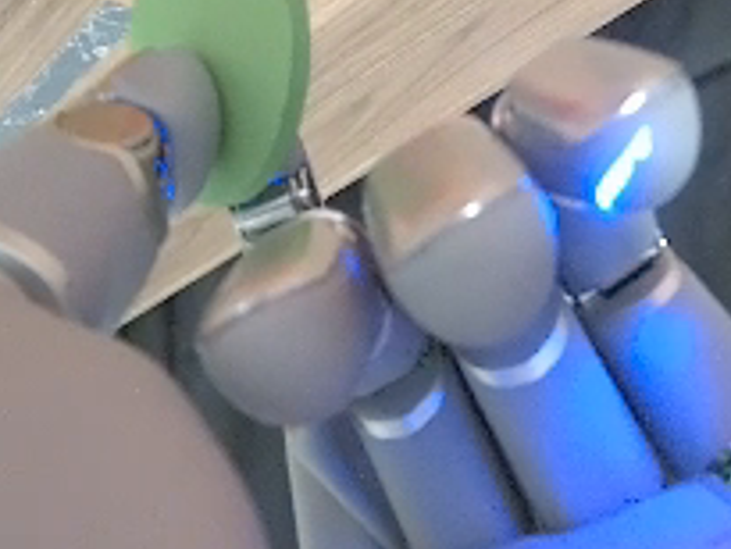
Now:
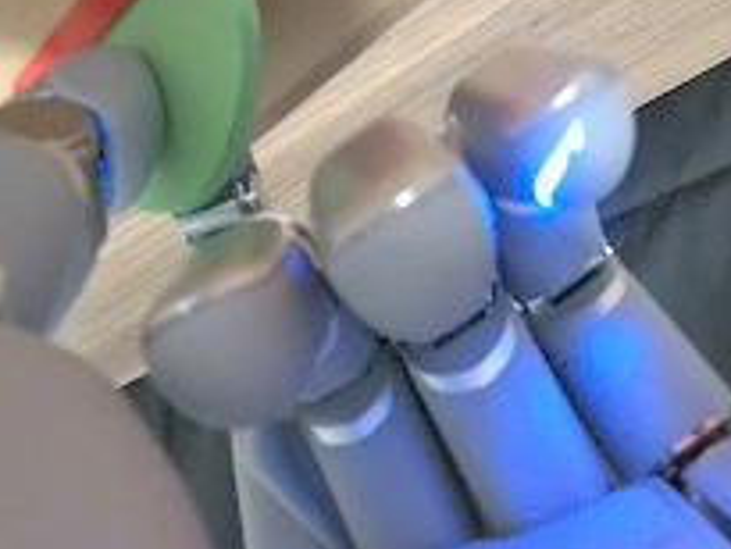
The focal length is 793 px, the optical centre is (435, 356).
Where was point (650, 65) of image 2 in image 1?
out of view
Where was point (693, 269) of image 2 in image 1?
hidden
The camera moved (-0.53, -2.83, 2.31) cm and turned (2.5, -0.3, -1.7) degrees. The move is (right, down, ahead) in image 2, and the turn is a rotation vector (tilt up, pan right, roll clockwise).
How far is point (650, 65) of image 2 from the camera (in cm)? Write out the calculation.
In image 1: out of view, so can't triangulate
Estimated depth ≈ 40.6 cm
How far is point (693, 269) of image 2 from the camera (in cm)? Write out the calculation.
In image 1: hidden, so can't triangulate
Estimated depth ≈ 48.5 cm
